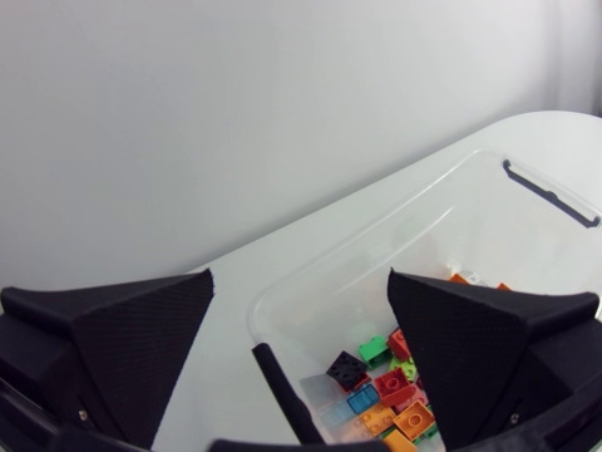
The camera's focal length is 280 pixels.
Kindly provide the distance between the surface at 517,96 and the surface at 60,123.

Around 98.3 cm

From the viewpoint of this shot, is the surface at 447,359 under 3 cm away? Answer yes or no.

No

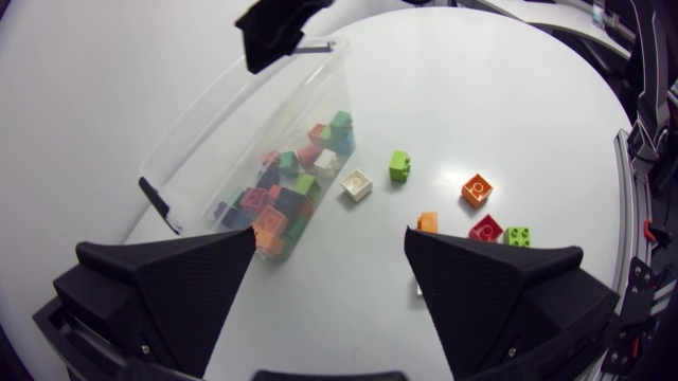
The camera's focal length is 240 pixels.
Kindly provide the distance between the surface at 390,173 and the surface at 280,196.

Around 15.5 cm

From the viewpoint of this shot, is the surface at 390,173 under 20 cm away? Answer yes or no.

No

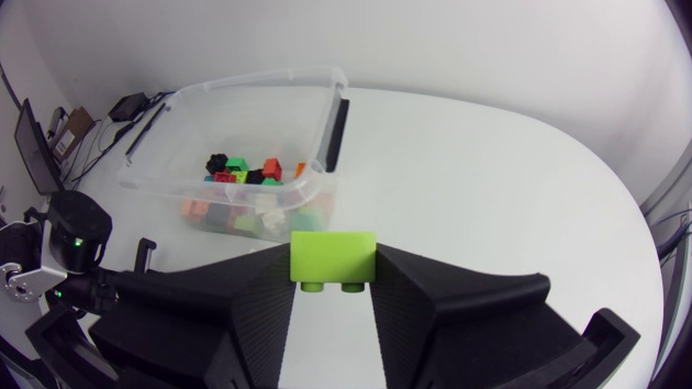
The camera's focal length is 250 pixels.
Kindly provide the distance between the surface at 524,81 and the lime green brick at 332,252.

Around 55.4 cm

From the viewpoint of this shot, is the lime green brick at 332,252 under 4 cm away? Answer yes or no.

No

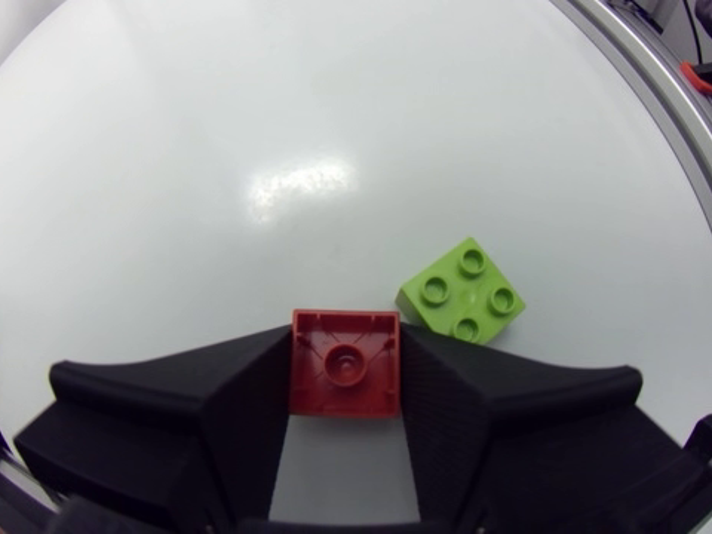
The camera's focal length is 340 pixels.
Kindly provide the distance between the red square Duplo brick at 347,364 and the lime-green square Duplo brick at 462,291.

Around 4.3 cm

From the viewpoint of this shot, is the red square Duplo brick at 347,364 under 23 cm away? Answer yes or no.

Yes

